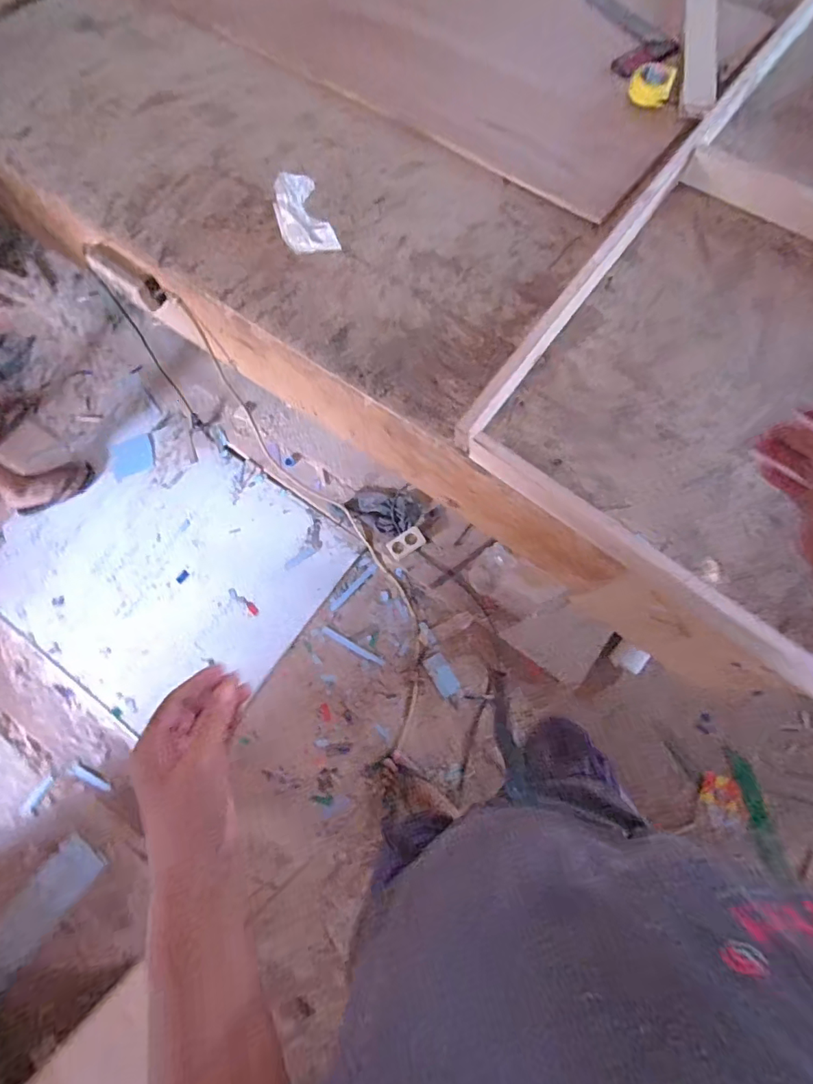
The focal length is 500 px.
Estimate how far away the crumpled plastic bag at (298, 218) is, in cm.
79.6
